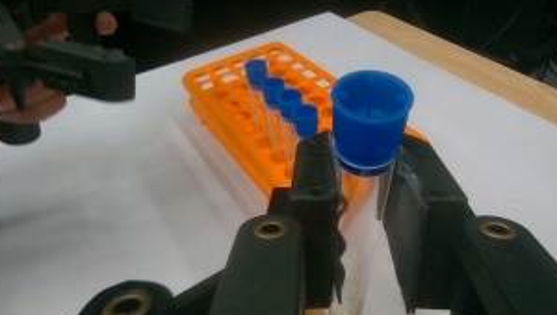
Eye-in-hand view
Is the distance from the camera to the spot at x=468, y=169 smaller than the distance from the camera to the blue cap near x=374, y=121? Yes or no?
No.
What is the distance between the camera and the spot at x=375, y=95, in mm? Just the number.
71
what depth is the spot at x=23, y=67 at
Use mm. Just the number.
187
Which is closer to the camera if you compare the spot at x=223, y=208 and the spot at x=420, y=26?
spot at x=223, y=208
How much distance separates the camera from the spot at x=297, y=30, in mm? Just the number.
597
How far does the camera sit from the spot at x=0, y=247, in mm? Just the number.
348
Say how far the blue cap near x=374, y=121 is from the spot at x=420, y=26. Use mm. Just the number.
1705
